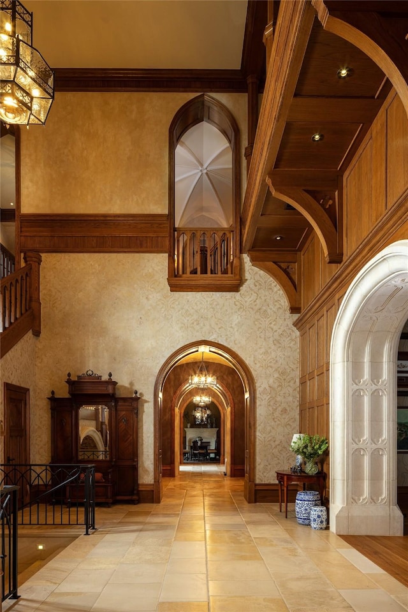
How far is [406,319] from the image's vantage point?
8.14 meters

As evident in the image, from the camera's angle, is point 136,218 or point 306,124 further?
point 136,218

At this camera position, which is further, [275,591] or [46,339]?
[46,339]

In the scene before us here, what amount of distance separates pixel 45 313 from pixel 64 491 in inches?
136

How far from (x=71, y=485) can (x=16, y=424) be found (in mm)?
1575

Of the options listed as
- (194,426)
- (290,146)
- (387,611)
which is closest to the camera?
(387,611)

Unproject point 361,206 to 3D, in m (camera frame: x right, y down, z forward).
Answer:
(1.83, -1.16, 7.25)

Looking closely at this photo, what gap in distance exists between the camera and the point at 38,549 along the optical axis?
821cm

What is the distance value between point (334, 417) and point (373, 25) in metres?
5.47

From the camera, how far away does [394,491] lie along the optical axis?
8297 mm

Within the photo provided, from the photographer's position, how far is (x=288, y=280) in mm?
12289

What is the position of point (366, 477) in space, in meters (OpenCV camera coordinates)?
(2.14, 2.25, 8.23)

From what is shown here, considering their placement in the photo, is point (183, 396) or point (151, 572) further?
point (183, 396)

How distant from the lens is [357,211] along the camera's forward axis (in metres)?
7.45

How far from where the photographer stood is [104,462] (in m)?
12.0

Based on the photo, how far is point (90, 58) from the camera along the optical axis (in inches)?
500

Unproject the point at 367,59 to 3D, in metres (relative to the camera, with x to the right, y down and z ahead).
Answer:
(1.43, -2.16, 5.49)

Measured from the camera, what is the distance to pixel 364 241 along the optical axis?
6.91m

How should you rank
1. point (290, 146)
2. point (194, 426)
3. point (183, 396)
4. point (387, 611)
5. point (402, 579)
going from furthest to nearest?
1. point (194, 426)
2. point (183, 396)
3. point (290, 146)
4. point (402, 579)
5. point (387, 611)

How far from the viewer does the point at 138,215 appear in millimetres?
12758

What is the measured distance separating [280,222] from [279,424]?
4259 mm

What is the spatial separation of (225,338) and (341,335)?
4.34 m

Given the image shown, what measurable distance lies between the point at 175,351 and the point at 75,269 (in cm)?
262
